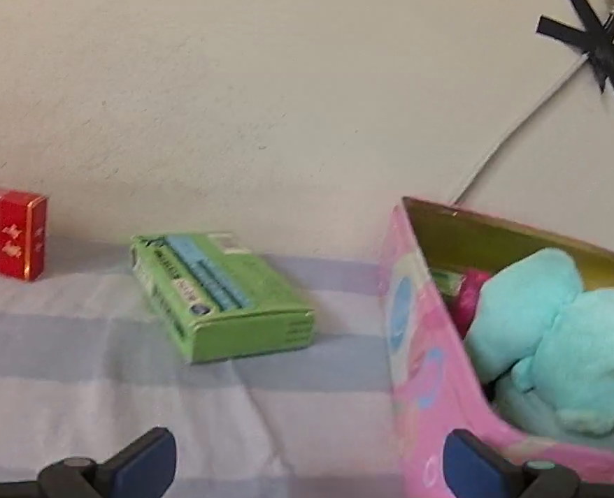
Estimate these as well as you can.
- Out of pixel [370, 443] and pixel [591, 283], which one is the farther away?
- pixel [591, 283]
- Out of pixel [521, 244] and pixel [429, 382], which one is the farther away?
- pixel [521, 244]
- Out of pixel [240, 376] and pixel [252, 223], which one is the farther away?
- pixel [252, 223]
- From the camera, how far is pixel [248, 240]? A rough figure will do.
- 427 mm
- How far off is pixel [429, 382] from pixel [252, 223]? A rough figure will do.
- 239 mm
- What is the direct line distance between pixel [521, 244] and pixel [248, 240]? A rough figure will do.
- 233 mm
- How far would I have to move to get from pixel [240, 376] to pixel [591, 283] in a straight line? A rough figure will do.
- 349 mm
